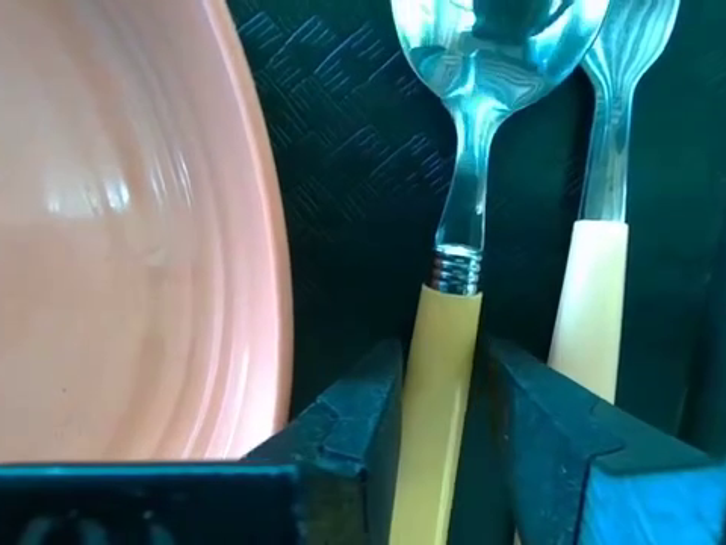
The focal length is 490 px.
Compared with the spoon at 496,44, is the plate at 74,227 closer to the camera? no
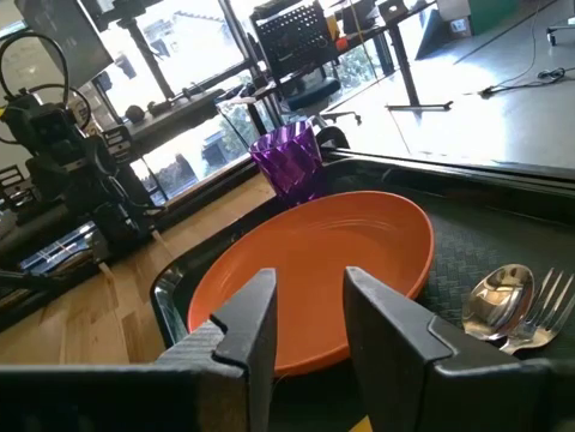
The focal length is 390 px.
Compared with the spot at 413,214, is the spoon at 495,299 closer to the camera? yes
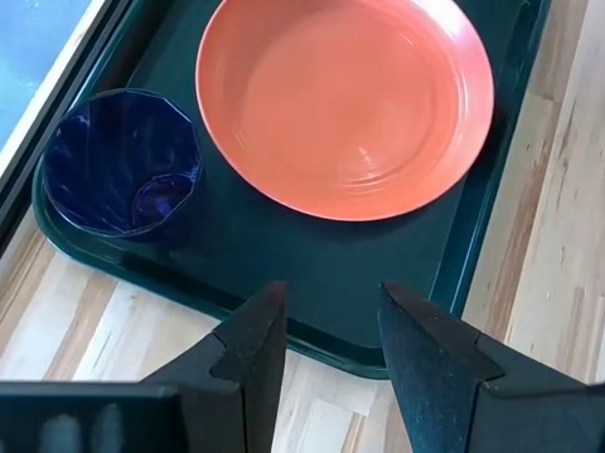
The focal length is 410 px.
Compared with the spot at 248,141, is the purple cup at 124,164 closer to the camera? yes
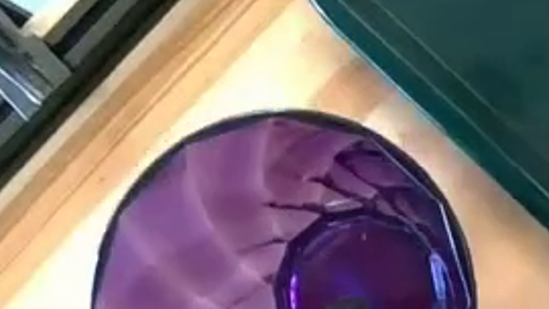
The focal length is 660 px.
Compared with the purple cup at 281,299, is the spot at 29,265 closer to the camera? no
